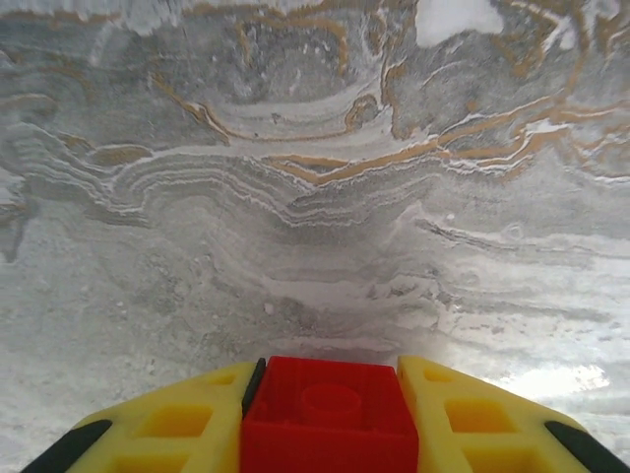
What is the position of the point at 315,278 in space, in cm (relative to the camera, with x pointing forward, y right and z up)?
(10.2, -0.1, -1.1)

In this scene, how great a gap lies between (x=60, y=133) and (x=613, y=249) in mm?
149

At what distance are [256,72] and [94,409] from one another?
10.3 cm

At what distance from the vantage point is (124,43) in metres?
0.100

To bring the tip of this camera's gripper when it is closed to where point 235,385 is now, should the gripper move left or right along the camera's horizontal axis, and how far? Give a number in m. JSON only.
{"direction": "left", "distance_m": 0.018}

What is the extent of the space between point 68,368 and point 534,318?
0.420ft

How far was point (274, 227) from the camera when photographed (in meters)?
0.102

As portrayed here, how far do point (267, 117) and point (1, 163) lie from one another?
7.4cm

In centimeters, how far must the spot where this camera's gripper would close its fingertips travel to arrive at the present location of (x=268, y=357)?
1.9

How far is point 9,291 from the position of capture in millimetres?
107

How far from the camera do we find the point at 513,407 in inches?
2.58

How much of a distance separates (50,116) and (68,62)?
0.050ft

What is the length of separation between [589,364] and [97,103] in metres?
0.147

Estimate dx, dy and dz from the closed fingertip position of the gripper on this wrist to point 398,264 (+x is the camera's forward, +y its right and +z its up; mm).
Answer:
(8, 19, 28)

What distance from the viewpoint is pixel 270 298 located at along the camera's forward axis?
103 millimetres

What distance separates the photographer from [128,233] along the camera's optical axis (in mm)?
104

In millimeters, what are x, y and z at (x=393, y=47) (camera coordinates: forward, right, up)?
(97, 19, 48)

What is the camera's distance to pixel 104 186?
4.07 inches

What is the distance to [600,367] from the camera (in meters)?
0.100

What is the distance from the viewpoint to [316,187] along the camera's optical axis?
0.331 ft

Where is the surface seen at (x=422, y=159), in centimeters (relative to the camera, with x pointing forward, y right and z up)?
(9.9, 2.6, 2.0)
